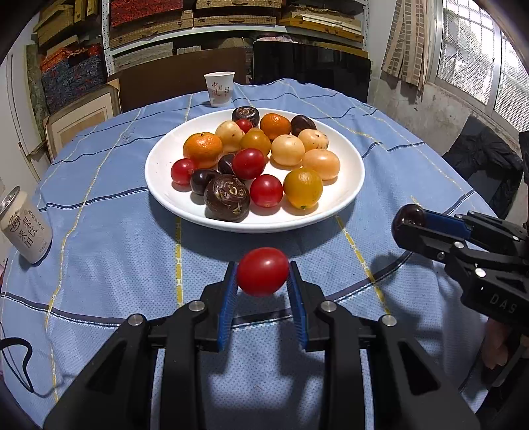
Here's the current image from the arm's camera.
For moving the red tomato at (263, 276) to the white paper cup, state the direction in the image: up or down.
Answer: Up
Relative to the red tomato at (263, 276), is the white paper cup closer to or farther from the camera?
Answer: Farther
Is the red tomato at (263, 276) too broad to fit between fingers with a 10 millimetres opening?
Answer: Yes
